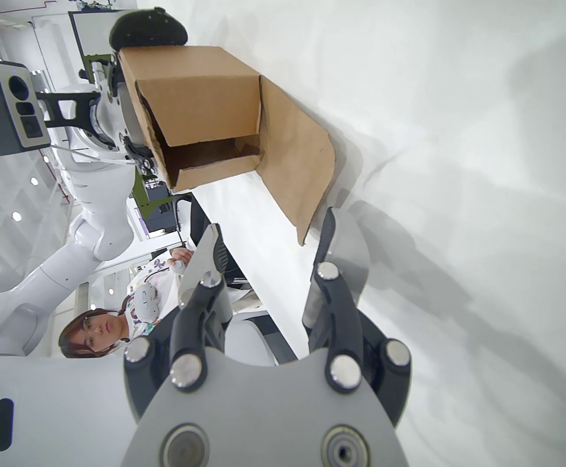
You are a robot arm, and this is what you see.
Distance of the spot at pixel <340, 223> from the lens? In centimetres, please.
9.6 cm.
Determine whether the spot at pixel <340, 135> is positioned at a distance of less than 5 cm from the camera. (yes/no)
No.
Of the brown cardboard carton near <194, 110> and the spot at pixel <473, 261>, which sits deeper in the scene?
The brown cardboard carton near <194, 110> is the more distant one.
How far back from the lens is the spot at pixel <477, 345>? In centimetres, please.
I'd say 7.6 cm.
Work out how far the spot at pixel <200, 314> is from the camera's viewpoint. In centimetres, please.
The depth is 7.2 cm.
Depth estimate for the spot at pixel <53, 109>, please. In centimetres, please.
19.0 cm.
